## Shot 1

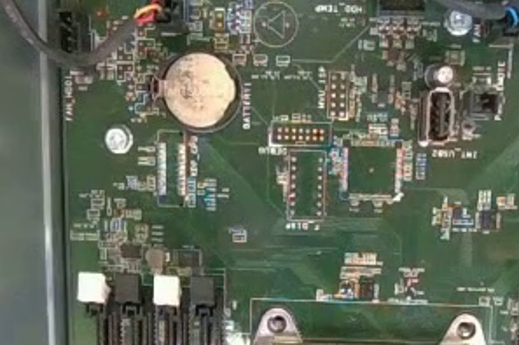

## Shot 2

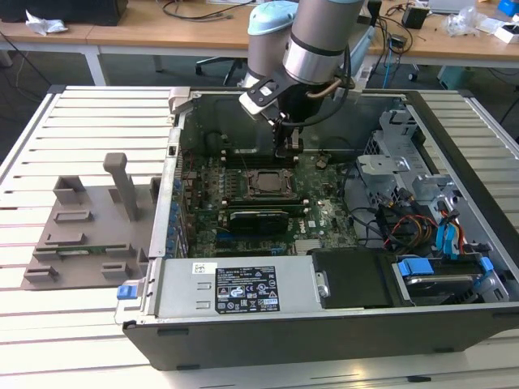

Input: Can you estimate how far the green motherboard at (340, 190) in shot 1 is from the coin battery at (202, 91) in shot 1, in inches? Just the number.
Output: 1.9
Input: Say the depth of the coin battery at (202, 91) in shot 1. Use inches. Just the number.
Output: 7.5
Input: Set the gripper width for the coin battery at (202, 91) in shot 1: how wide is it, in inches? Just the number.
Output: 0.8
